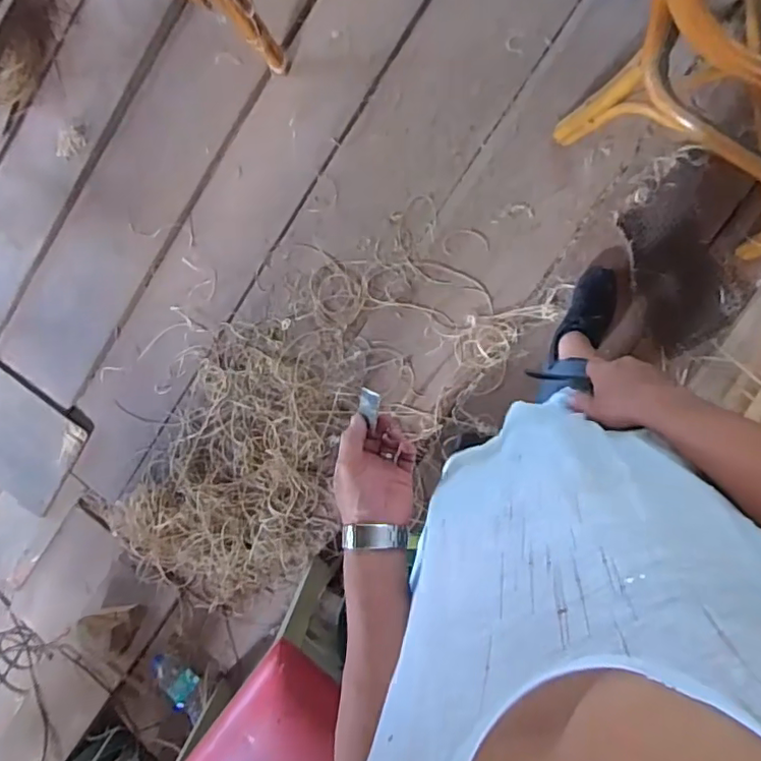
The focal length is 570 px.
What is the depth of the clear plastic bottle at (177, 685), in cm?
156.1
